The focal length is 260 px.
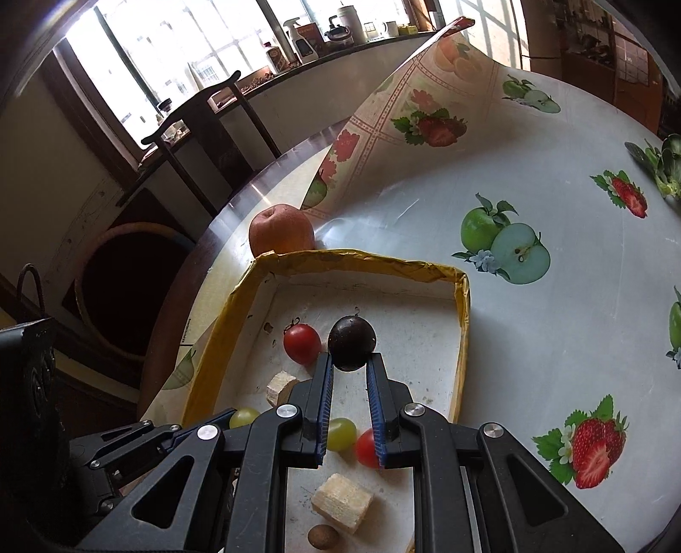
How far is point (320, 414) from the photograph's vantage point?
0.080m

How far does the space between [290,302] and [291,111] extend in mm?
1084

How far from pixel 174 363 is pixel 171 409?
0.138 m

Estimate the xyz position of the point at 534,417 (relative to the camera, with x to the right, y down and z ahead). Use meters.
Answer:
(0.133, 0.088, 0.136)

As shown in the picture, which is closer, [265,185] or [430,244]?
[430,244]

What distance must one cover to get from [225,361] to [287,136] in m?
1.134

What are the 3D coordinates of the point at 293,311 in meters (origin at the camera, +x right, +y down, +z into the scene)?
(-0.051, 0.017, 0.242)

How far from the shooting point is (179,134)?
0.755m

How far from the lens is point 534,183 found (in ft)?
0.659

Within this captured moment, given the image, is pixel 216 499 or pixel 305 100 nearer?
pixel 216 499

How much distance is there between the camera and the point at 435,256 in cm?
22.7

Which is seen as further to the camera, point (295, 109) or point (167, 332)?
point (295, 109)

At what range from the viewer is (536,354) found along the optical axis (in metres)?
0.157

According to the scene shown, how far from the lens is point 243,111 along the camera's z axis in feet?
2.649

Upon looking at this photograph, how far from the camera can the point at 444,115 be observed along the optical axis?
0.266m

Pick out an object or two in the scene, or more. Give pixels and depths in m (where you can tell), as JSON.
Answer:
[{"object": "chair", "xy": [204, 123], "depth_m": 0.740}, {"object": "brown nut", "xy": [323, 537]}, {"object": "dark plum", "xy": [352, 341], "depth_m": 0.119}, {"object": "tray", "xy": [365, 258], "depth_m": 0.203}, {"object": "fruit-print tablecloth", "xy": [574, 255]}]

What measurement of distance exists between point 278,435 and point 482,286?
193mm

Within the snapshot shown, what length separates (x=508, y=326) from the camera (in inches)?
6.92
